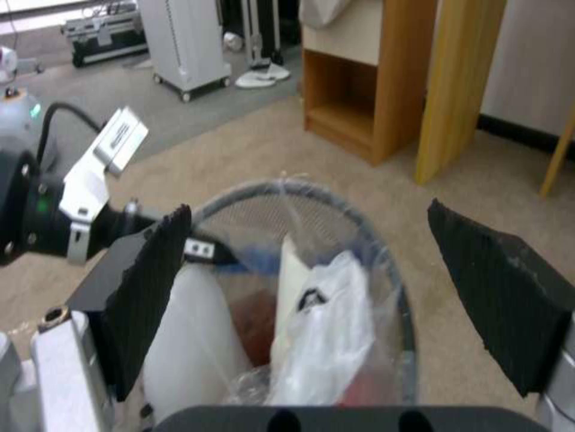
(1) Give me the range from the camera to the spot at <287, 174>. A rough figure will do.
Solution: Estimated at 113 cm.
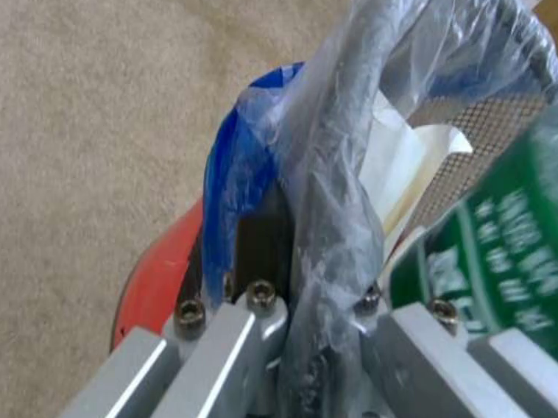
(2) Give me the range from the camera to the spot at <115, 234>. A rough figure will do.
Solution: Estimated at 46 cm.
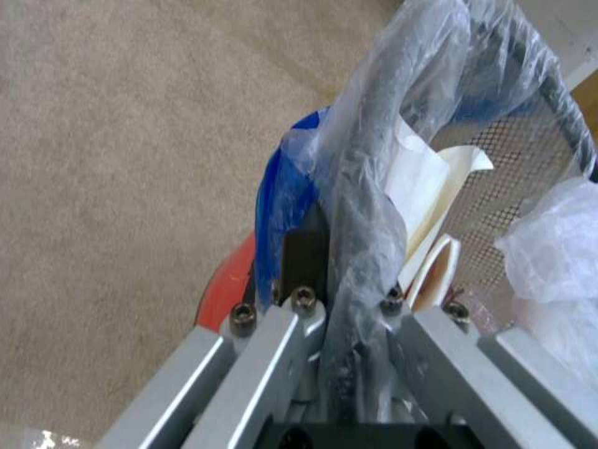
(3) Give me the range from the camera to the spot at <55, 394>. A rough figure will do.
Solution: Estimated at 34 cm.
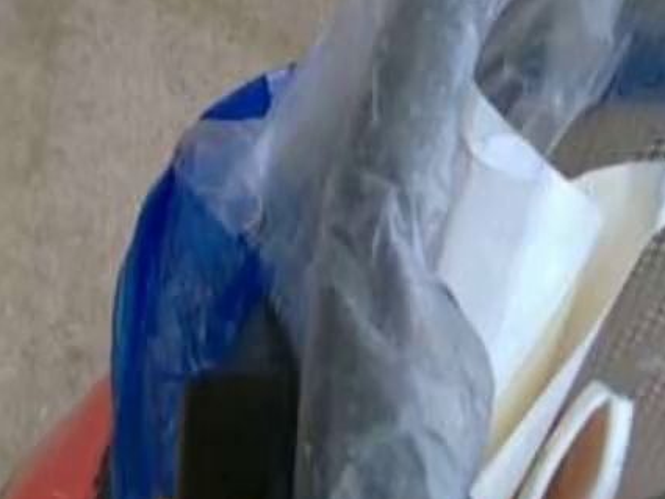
(4) Give me the range from the camera to the spot at <269, 276>. A rough figure will do.
Solution: Estimated at 13 cm.
